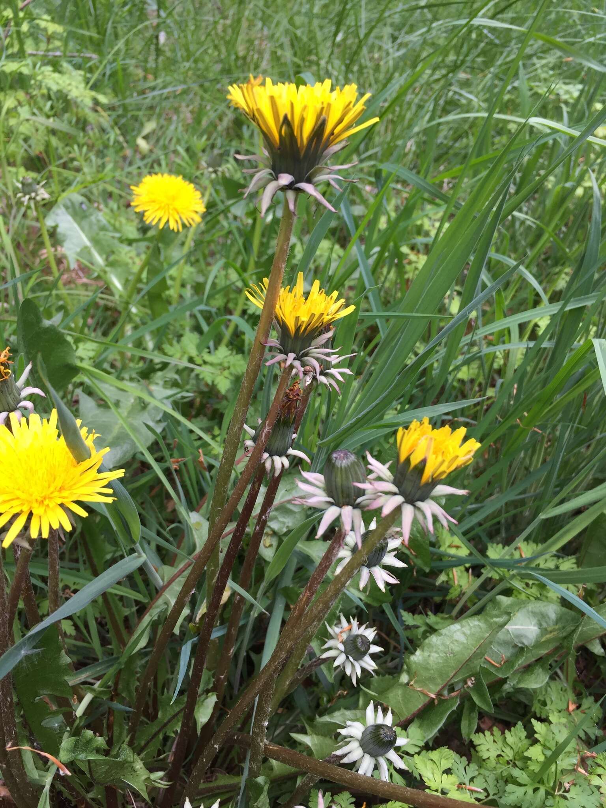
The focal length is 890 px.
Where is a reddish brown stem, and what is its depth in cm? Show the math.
Location: (204, 559)
Opposite edges: (129, 734), (288, 368)
Span in pixels = √((288 - 129)² + (734 - 368)²) = 399 px
Actual span ≈ 10.9 cm
Depth = focal length · actual span / span in pixels = 890 · 10.9 / 399 = 24.3 cm
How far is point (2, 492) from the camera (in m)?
0.21
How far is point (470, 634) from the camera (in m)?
0.30
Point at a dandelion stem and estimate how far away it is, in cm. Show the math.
Location: (248, 383)
Opposite edges: (209, 596), (287, 205)
Span in pixels = √((287 - 209)² + (596 - 205)²) = 399 px
Actual span ≈ 10.1 cm
Depth = focal length · actual span / span in pixels = 890 · 10.1 / 399 = 22.5 cm
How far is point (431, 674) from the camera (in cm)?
29.4
